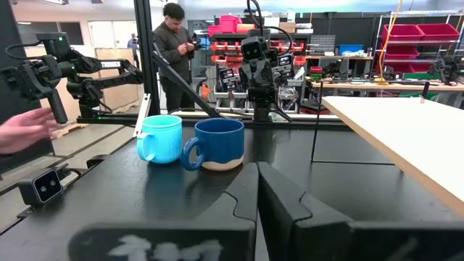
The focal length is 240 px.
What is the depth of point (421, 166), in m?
0.197
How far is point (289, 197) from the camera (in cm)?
7.0
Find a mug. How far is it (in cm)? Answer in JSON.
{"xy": [218, 141], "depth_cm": 46.3}
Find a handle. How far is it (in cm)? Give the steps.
Position in the image: (196, 141)
Edges: (192, 170), (193, 138)
Span in pixels = √((193 − 192)² + (170 − 138)²) = 32 px
True span ≈ 6.3 cm
Distance = focal length × true span ÷ span in pixels = 240 × 6.3 ÷ 32 = 47.2 cm
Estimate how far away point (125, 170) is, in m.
0.494
